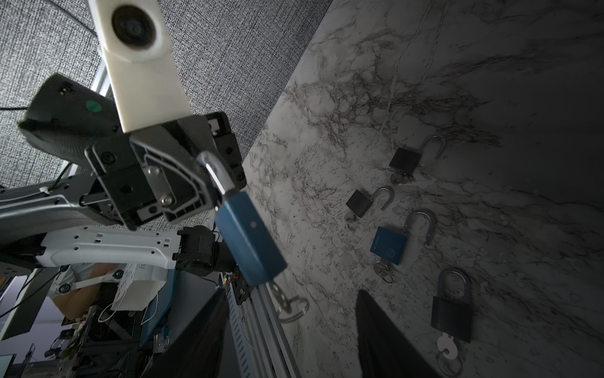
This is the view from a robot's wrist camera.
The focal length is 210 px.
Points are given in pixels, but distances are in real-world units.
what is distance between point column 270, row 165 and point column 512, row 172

Roughly 45.8 cm.

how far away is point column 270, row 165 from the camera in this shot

Roughly 57.1 cm.

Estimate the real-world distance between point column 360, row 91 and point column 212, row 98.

Roughly 45.5 cm.

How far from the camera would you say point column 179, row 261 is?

Roughly 41.1 cm.

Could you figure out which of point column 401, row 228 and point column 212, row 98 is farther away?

Point column 212, row 98.

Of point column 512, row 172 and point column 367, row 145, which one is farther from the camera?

Point column 367, row 145.

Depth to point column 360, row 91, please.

Roughly 40.9 cm.

